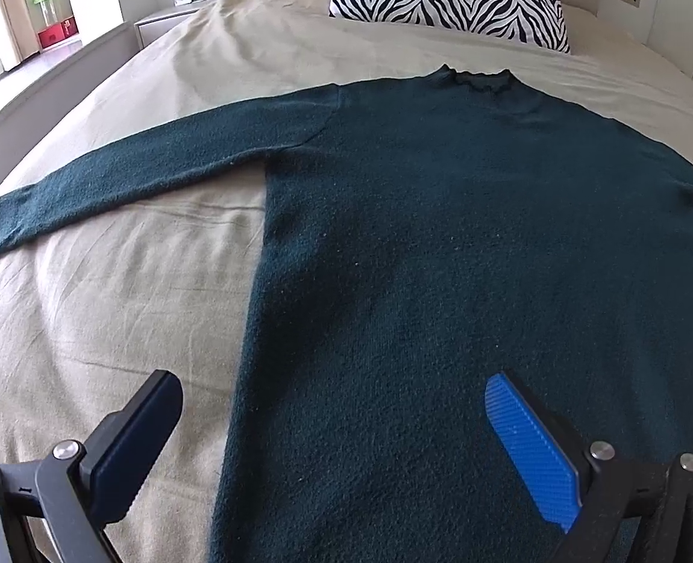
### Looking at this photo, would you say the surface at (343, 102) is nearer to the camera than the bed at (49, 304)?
nope

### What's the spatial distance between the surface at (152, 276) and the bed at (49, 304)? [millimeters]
About 91 mm apart.

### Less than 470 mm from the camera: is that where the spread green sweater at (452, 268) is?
yep

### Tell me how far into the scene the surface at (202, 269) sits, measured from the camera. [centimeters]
22.8 cm or so.

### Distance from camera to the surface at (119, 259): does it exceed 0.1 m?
yep

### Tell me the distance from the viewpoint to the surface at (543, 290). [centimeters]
That's 19.7 cm.

